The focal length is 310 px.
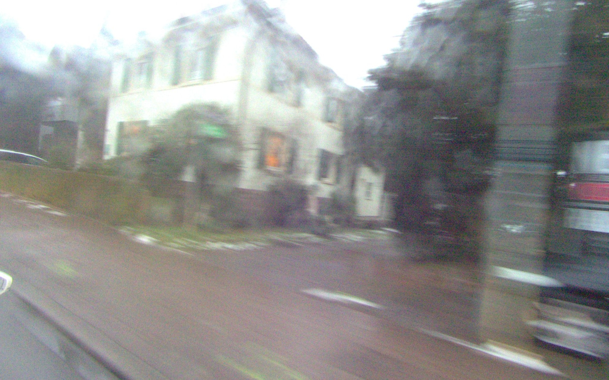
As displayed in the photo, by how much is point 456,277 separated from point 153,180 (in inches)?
317

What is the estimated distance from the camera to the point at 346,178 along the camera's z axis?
60.8 feet

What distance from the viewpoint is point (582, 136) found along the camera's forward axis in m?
5.38

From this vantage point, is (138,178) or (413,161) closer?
(413,161)

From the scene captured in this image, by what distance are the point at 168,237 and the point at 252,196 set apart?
5.48m

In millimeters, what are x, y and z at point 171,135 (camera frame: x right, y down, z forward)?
(-3982, -1799, 9250)

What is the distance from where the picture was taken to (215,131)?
7224mm

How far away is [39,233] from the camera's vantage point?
6.12 m

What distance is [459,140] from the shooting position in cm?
560

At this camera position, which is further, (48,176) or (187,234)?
(48,176)

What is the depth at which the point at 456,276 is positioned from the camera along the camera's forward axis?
638 centimetres

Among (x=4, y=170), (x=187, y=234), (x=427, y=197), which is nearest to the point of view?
(x=187, y=234)

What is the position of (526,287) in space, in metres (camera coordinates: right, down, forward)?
(2.51, 0.97, 3.57)

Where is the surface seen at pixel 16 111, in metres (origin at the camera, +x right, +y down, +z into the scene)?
(-15.78, -4.58, 17.10)

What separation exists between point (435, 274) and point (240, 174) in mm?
7375

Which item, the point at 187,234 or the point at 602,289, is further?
the point at 187,234

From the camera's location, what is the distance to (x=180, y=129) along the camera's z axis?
9.65m

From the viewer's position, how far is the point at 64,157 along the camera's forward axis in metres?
12.6

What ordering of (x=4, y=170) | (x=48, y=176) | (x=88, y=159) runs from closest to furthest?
(x=48, y=176) → (x=4, y=170) → (x=88, y=159)

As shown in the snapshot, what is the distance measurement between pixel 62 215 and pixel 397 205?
8595 millimetres

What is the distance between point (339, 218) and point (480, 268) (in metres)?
9.39

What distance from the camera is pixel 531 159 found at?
10.3 feet

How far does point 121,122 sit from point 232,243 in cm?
1129
